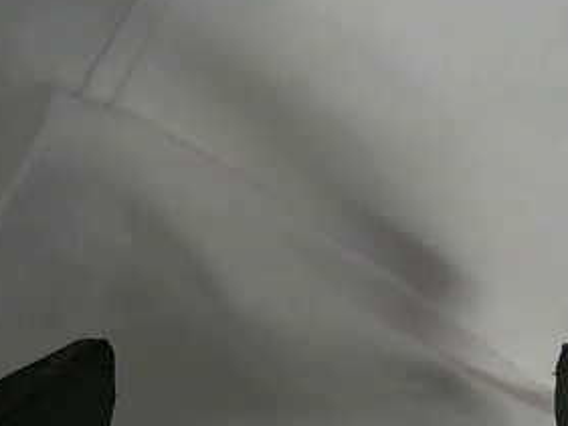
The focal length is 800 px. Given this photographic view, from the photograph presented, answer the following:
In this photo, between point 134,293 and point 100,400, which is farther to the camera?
point 134,293

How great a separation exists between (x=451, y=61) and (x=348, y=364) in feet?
0.232

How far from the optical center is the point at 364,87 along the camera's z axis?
0.157 meters

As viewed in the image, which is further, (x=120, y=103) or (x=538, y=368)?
(x=538, y=368)

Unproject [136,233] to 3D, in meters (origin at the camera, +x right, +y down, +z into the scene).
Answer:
(-0.029, 0.004, 0.161)

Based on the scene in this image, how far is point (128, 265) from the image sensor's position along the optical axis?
163 mm

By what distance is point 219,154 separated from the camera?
0.157 metres

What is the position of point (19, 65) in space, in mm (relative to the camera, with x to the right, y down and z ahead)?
(-46, -26, 146)

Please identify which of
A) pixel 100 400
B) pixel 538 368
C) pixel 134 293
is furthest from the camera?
pixel 538 368

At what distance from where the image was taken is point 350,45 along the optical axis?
153mm

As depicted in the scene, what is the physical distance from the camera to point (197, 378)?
0.572 ft

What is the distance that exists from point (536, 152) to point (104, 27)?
9.0 cm

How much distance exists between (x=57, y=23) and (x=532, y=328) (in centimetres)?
12.2

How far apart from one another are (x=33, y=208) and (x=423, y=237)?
0.079 meters

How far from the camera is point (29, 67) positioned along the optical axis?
5.78 inches

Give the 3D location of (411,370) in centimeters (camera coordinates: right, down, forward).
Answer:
(3.0, 3.7, 18.3)

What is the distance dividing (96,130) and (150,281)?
3.3 cm

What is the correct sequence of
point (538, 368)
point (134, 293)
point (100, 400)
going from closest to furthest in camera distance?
1. point (100, 400)
2. point (134, 293)
3. point (538, 368)

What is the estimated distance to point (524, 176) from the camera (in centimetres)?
16.9

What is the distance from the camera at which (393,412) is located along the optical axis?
186 mm

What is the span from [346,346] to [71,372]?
6.7 centimetres

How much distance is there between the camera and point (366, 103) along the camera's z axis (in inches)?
6.22
